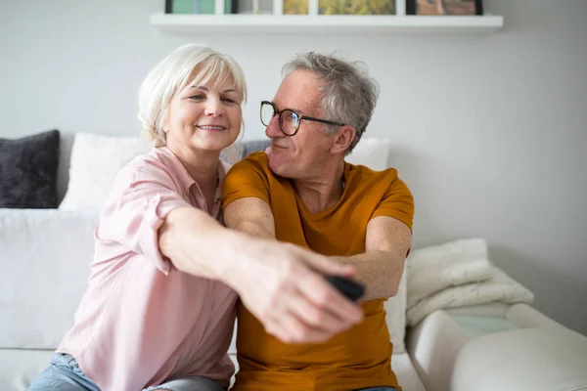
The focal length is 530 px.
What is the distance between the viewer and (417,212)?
2.61 m

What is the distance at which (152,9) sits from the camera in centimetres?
253

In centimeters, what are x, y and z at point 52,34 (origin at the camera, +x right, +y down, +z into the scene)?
(-117, -78, 256)

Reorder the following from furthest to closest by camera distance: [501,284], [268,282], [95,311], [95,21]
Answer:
[95,21]
[501,284]
[95,311]
[268,282]

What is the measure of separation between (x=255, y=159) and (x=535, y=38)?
5.94ft

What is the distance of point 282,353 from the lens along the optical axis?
1.33 meters

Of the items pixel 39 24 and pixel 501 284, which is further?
pixel 39 24

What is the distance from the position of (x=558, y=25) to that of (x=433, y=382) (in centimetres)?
185

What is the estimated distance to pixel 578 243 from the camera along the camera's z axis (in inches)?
105

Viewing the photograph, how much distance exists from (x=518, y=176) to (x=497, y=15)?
31.1 inches

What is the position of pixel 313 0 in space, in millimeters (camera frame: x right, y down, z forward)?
(92, -894, 2418)

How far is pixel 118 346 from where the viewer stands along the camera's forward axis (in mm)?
1245

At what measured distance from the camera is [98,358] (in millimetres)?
1264

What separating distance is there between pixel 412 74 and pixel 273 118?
1.30 meters

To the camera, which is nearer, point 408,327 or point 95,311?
point 95,311

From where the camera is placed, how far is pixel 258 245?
74 centimetres

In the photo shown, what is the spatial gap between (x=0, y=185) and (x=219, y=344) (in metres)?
1.50

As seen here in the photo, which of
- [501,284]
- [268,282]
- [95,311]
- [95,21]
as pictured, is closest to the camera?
[268,282]

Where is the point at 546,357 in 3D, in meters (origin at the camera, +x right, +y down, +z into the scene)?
(0.68, 0.44, 1.42)

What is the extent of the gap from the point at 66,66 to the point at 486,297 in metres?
2.20

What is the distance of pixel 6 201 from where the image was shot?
2.32 meters

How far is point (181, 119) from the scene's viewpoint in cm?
131

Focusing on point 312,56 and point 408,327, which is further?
point 408,327
